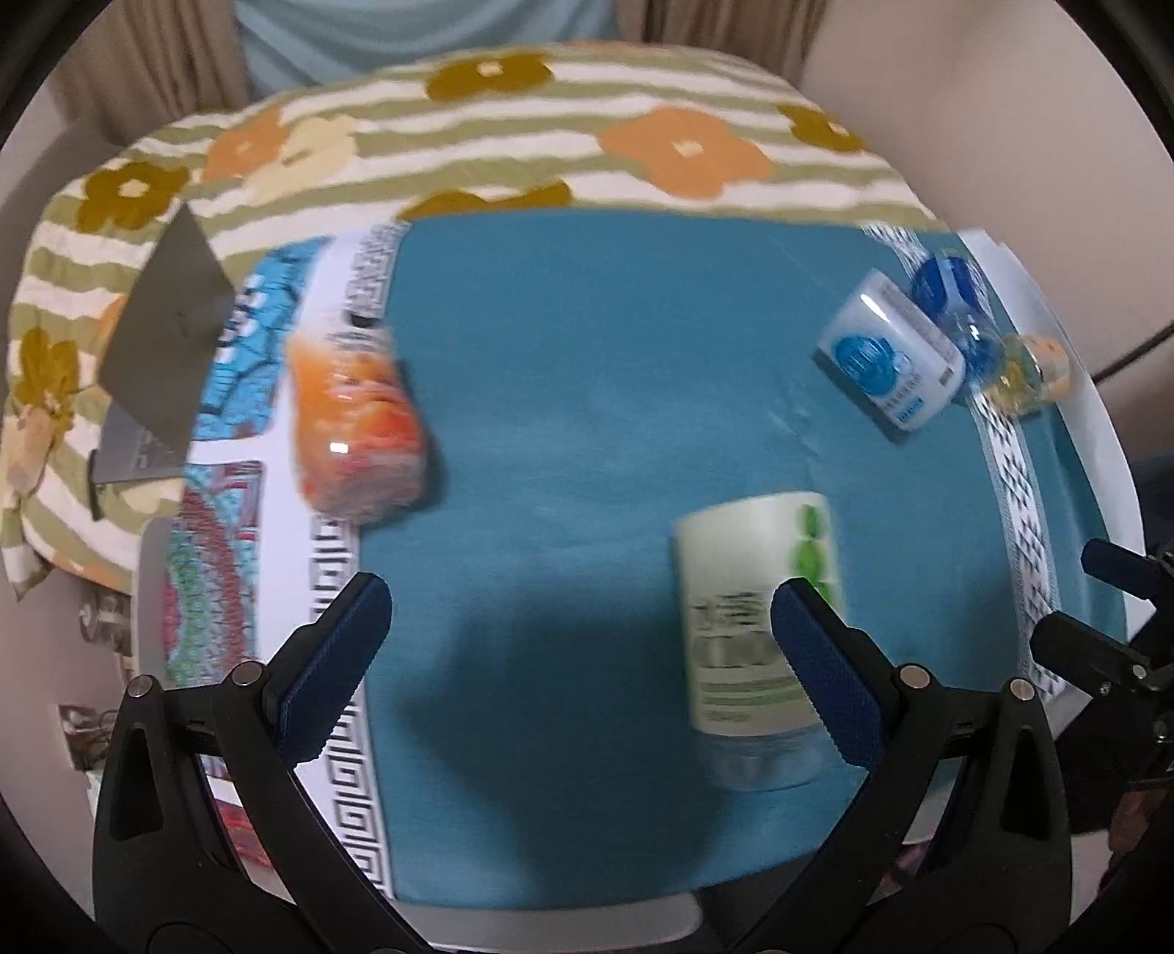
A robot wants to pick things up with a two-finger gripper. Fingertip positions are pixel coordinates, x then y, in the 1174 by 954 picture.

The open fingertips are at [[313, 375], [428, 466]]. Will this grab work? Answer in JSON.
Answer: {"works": false, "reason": "finger_hits_object"}

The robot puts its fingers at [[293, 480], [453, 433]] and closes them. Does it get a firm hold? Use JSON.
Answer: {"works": true}

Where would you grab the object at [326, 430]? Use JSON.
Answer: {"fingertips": [[287, 451], [445, 385]]}

